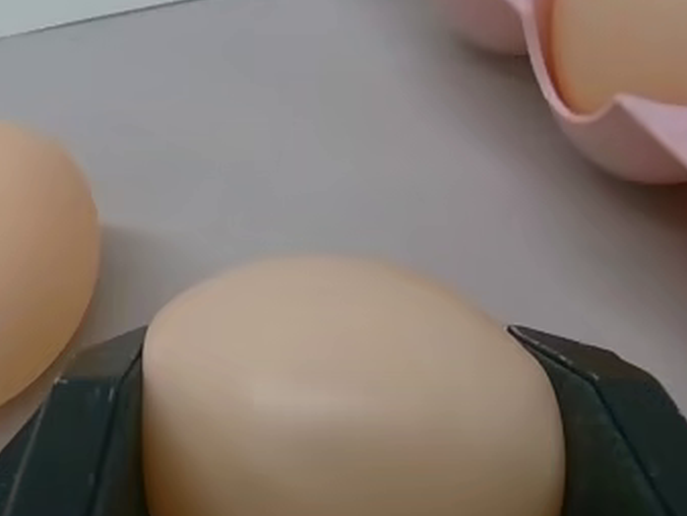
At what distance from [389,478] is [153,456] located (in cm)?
2.5

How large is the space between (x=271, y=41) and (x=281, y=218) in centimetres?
5.5

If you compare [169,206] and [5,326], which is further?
[169,206]

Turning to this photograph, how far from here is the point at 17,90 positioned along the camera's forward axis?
164 mm

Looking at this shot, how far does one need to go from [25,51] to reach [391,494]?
0.140 metres

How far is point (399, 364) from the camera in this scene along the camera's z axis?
0.264 feet

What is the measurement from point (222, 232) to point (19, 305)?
1.83 inches

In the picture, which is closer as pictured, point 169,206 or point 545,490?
point 545,490

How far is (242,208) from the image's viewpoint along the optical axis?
0.478 ft

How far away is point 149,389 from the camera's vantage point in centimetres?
8.4

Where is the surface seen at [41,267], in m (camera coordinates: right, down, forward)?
(-0.040, 0.001, 0.103)

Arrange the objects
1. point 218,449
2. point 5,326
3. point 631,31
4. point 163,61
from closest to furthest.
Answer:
point 218,449 → point 5,326 → point 631,31 → point 163,61

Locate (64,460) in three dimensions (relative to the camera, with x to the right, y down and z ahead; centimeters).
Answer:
(-2.4, 1.8, 6.7)

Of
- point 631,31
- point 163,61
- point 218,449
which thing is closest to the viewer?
point 218,449

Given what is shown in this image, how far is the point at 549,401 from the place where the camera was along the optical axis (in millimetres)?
86

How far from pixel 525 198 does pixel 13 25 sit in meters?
0.119

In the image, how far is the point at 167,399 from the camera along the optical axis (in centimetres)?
8.2

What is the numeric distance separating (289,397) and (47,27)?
0.445 feet

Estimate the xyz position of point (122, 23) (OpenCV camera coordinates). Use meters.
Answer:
(-0.051, -0.054, 0.182)

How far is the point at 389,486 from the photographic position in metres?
0.076

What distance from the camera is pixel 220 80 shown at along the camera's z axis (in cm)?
17.0

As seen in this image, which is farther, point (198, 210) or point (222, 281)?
point (198, 210)

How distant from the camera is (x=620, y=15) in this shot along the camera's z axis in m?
0.132
